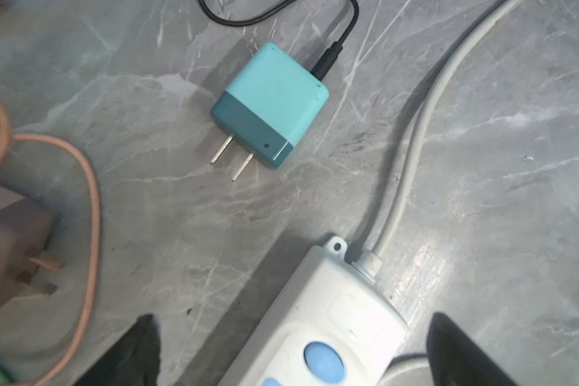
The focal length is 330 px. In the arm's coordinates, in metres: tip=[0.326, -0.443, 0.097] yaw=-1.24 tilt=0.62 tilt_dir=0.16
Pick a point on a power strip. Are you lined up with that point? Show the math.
Power strip: pixel (344, 299)
Where the gripper would land if lowered vertically: (279, 271)
Offset right in the image ≈ 0.026 m
Offset up in the image ≈ -0.007 m
Image right, in the arm's axes = (cos(yaw), sin(yaw)) = (cos(-1.24), sin(-1.24)) = (0.325, -0.946)
Image up, in the arm's axes = (-sin(yaw), cos(yaw)) = (0.946, 0.325)
Move = offset right × image right + offset up × image up = 0.026 × (0.325, -0.946) + (-0.007) × (0.946, 0.325) = (0.002, -0.027) m
New position = tip + move = (0.326, -0.443) + (0.002, -0.027) = (0.328, -0.470) m
Length of the move = √(0.002² + (-0.027)²) = 0.027 m
Lined up (within 0.02 m)? 0.027 ≥ 0.02, so no
